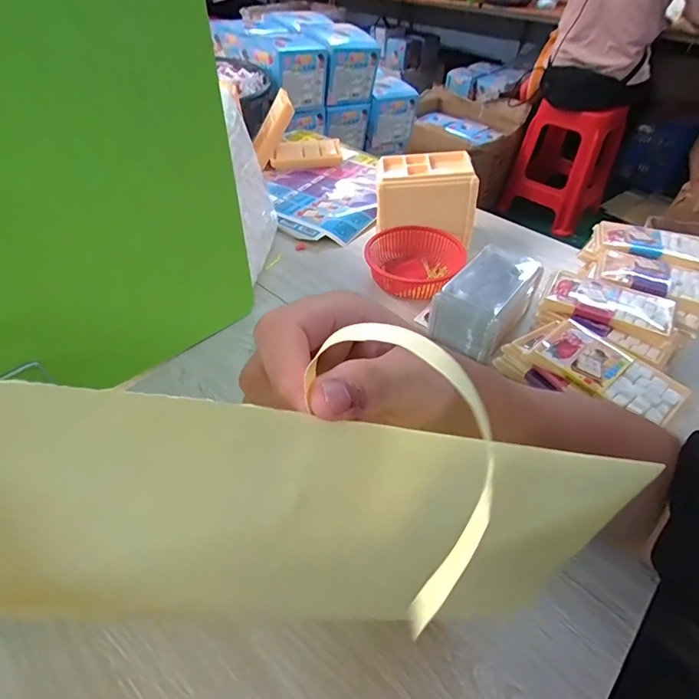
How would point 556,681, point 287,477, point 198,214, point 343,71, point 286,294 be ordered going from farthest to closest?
point 343,71
point 286,294
point 198,214
point 556,681
point 287,477

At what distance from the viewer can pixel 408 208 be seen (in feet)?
2.112

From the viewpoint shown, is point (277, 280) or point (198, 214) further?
point (277, 280)

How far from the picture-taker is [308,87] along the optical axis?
1.120m

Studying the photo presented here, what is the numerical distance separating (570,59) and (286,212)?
205.9 cm

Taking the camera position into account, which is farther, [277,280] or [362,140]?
[362,140]

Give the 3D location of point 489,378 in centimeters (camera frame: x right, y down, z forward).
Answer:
(8.5, 1.7, 26.9)

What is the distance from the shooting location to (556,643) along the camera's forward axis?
0.327 meters

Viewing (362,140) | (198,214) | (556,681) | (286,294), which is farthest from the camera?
(362,140)

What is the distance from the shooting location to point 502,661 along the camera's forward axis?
0.321 metres

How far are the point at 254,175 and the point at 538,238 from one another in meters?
0.453

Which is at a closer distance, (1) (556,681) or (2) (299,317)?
(2) (299,317)

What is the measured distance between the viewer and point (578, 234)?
2.283m

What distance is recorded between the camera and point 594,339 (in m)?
0.446

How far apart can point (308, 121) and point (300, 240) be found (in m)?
0.632

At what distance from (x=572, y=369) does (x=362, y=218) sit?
45.1 centimetres

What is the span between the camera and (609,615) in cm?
33.8

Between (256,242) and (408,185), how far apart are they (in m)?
0.224

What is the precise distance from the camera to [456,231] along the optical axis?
0.668 metres

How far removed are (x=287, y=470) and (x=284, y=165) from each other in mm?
836

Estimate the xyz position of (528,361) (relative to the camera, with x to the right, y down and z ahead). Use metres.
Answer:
(0.181, 0.012, 0.448)

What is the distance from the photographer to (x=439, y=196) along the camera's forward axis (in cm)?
62.1

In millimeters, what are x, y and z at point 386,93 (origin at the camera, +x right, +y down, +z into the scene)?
(108, -745, 1291)
